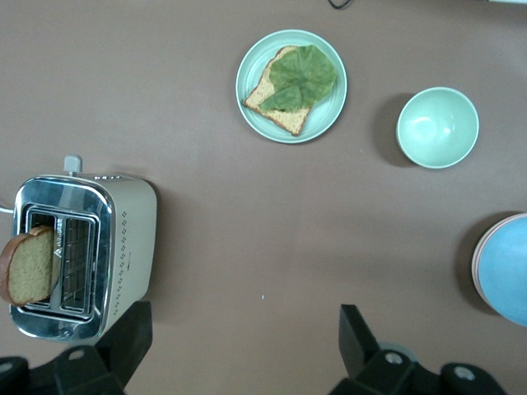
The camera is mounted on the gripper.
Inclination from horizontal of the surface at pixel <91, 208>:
2 deg
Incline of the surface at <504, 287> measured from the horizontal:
10 deg
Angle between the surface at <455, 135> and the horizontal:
33 deg
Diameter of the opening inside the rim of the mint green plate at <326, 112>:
7 inches
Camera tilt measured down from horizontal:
84 deg
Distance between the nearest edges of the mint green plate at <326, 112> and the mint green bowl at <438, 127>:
4 inches
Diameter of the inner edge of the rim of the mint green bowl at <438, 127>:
5 inches
